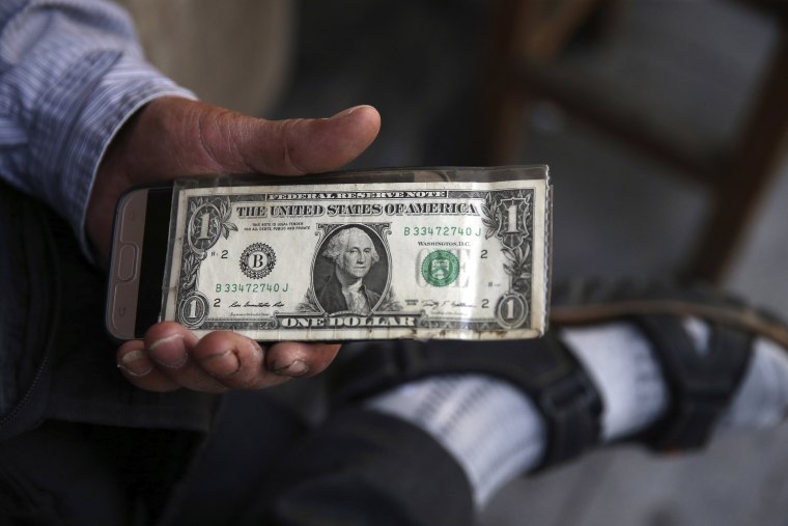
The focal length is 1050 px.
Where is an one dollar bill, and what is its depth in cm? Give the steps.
Location: (364, 256)
Edge pixels: (168, 259), (547, 250)
Apparent span = sqrt((547 - 168)**2 + (259 - 250)**2) = 379 px
Actual span ~ 15.5 cm
Depth = focal length * actual span / apparent span = 1050 * 15.5 / 379 = 42.9 cm
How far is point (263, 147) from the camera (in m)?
0.428
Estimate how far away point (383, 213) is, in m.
0.432
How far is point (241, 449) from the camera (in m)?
0.520
